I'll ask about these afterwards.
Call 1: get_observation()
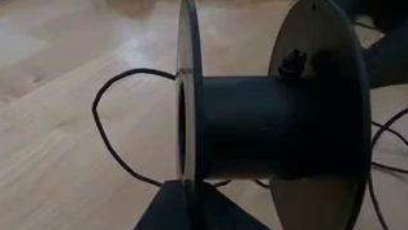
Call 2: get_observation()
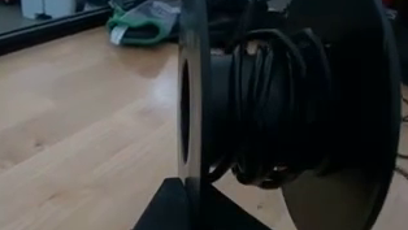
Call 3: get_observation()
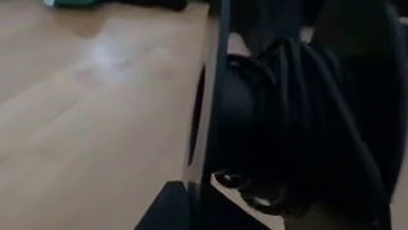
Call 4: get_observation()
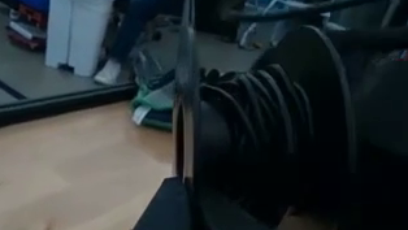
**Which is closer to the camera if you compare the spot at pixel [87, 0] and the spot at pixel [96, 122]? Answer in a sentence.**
The spot at pixel [96, 122] sits closer.

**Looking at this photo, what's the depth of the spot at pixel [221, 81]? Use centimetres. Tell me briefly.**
Approximately 13.7 centimeters.

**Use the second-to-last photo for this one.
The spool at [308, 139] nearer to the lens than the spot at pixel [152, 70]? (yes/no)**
Yes.

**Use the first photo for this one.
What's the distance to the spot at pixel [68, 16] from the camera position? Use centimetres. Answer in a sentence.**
I'd estimate 44.1 centimeters.

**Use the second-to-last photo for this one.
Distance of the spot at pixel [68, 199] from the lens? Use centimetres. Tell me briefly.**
Roughly 24.1 centimeters from the viewpoint.

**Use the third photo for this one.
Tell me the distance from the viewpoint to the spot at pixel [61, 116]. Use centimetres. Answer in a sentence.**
I'd say 31.0 centimeters.

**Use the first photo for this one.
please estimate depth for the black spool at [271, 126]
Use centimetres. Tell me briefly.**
Depth: 11.5 centimeters.

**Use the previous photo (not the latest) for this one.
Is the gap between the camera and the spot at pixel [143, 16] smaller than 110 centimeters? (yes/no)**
Yes.

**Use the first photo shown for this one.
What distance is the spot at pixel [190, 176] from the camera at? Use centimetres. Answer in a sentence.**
The depth is 10.3 centimeters.

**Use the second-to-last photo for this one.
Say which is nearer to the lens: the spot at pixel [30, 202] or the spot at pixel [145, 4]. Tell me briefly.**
the spot at pixel [30, 202]

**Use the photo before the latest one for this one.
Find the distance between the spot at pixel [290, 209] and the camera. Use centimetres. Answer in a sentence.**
I'd estimate 12.3 centimeters.

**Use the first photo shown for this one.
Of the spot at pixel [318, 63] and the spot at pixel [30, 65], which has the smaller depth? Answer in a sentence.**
The spot at pixel [318, 63] is in front.

